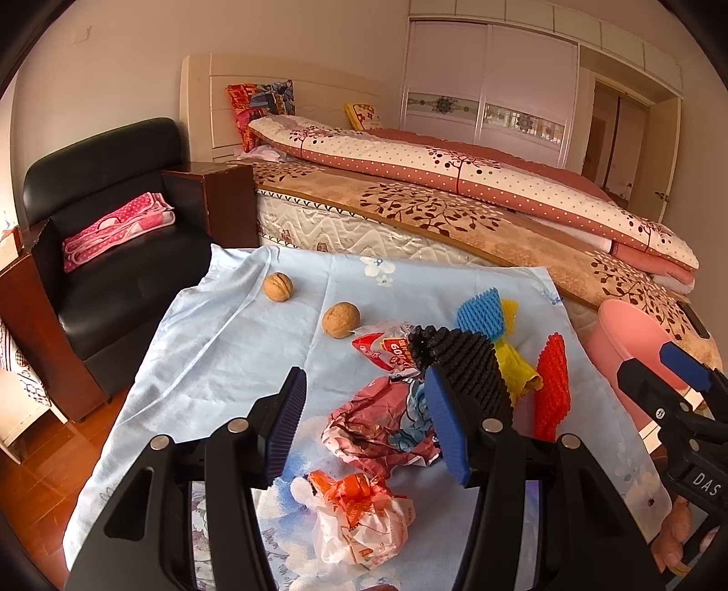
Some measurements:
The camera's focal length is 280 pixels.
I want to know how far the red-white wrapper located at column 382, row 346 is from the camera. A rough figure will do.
Looks like 7 inches.

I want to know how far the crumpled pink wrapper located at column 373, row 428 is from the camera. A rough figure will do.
Looks like 7 inches.

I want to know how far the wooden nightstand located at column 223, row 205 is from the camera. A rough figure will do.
Looks like 29 inches.

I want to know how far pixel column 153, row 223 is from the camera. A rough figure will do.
Looks like 28 inches.

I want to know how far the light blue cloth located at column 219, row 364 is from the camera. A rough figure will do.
Looks like 9 inches.

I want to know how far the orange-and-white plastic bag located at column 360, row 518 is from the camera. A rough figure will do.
Looks like 4 inches.

